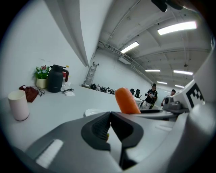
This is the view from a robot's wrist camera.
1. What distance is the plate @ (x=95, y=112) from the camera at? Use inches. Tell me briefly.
The distance between the lens and the plate @ (x=95, y=112) is 11.9 in.
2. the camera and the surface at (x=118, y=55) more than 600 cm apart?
no
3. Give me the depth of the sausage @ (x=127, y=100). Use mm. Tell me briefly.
The sausage @ (x=127, y=100) is at a depth of 112 mm.
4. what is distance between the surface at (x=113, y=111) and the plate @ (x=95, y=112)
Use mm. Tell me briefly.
A straight line from the surface at (x=113, y=111) to the plate @ (x=95, y=112) would be 152 mm long.
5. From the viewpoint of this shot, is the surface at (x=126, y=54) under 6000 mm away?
yes
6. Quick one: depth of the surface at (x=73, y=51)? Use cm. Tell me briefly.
The range from the camera to the surface at (x=73, y=51) is 70.4 cm.
